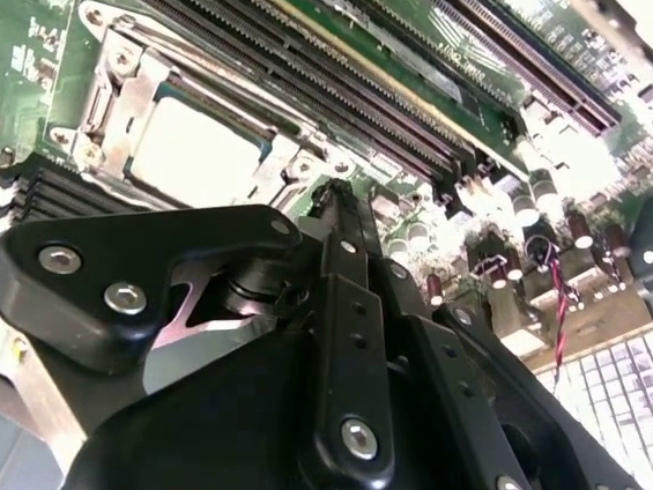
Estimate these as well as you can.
<question>So how far away from us is the spot at column 542, row 0 in this picture? Report lengths in inches.</question>
<answer>Roughly 4.9 inches</answer>
<question>What's the camera's distance to the cpu seen at column 191, row 153? Report lengths in inches.</question>
<answer>Roughly 6.5 inches</answer>
<question>Which is further into the scene, the spot at column 255, row 156 or the spot at column 644, row 7?</question>
<answer>The spot at column 255, row 156</answer>
<question>For my depth test, please say which of the spot at column 539, row 351 and the spot at column 20, row 280 is the farther object.</question>
<answer>The spot at column 539, row 351</answer>
<question>distance from camera to the spot at column 469, row 280? Report lengths in inches.</question>
<answer>Roughly 8.5 inches</answer>
<question>Where along the depth axis is the spot at column 364, row 99, counting from the camera? Report lengths in inches.</question>
<answer>Roughly 5.8 inches</answer>
<question>Please determine how far apart the spot at column 539, row 351 and the cpu seen at column 191, row 153 are. Report lengths in inches.</question>
<answer>Roughly 6.5 inches</answer>
